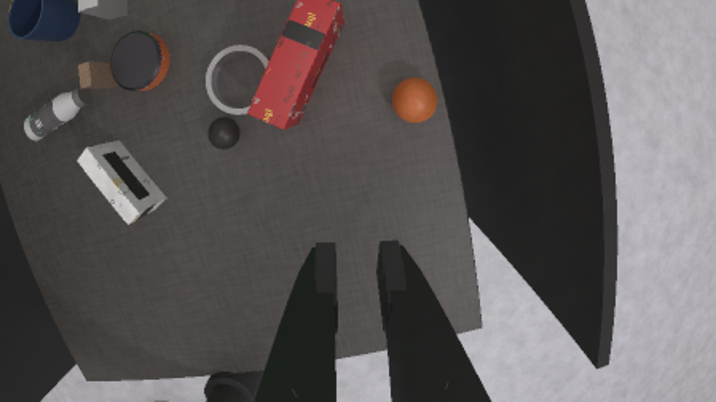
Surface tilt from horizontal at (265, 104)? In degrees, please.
about 0 degrees
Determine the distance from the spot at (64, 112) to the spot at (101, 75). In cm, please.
about 9.1 cm
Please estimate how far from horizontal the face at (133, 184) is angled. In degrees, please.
about 90 degrees
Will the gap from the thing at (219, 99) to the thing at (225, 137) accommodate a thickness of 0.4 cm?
yep
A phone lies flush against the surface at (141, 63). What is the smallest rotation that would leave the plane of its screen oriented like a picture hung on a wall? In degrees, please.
about 90 degrees
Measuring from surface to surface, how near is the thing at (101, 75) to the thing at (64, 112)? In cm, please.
about 3.2 cm
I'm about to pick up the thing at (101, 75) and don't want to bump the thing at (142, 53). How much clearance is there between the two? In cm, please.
about 1.0 cm
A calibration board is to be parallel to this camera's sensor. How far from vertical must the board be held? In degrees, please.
about 76 degrees
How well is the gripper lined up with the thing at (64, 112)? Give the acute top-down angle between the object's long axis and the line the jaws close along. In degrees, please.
about 18 degrees
